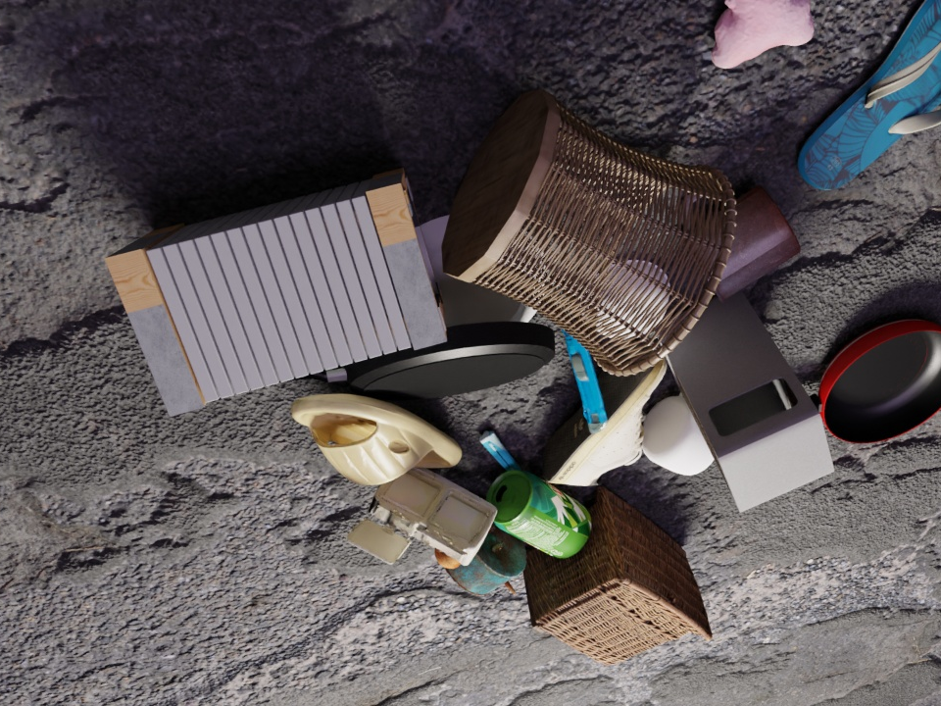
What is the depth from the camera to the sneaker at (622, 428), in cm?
114.0
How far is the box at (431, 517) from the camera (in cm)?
107.7
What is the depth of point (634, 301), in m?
1.029
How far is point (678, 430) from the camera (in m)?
1.147
